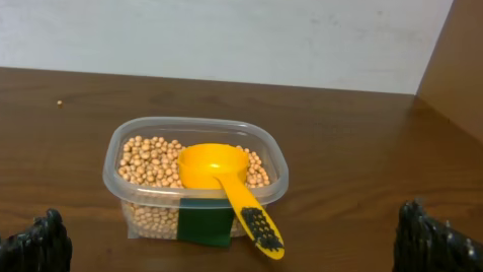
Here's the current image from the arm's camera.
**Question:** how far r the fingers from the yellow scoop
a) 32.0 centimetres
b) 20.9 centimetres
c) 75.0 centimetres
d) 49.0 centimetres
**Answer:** b)

